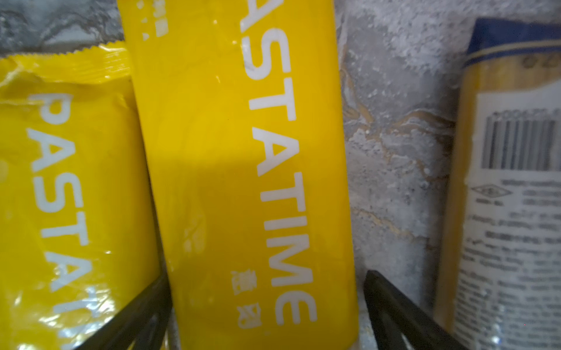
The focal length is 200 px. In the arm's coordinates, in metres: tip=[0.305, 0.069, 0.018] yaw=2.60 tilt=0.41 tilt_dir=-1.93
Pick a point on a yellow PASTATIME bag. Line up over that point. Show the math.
Yellow PASTATIME bag: at (79, 253)
Where the gripper would land: (264, 283)
Error right in the picture ≈ -0.074 m
Error up in the picture ≈ 0.021 m
Picture right, in the arm's axes = (cos(yaw), sin(yaw)) = (cos(2.60), sin(2.60)) = (-0.857, 0.516)
Picture up, in the arm's axes = (-sin(yaw), cos(yaw)) = (-0.516, -0.857)
Move = error right * picture right + error up * picture up = -0.074 * (-0.857, 0.516) + 0.021 * (-0.516, -0.857) = (0.053, -0.056) m
New position = tip + move = (0.305, 0.069) + (0.053, -0.056) = (0.358, 0.013) m
Length of the move = sqrt(0.053^2 + (-0.056)^2) = 0.077 m
Lined up before the move (within 0.02 m)? 0.077 >= 0.02, so no
